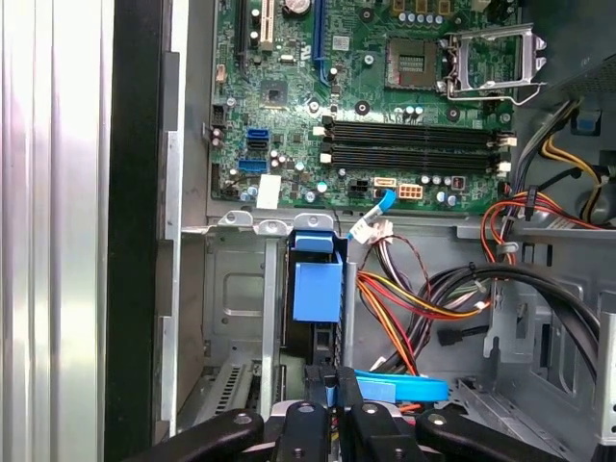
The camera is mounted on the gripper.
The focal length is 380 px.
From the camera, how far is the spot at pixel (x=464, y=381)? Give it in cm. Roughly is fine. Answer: 33 centimeters
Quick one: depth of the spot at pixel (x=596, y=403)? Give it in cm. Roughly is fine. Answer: 18 centimeters
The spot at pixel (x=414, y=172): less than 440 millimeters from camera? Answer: yes
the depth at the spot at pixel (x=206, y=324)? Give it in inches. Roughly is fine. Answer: 13 inches
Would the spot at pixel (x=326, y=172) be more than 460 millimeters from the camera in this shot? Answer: no
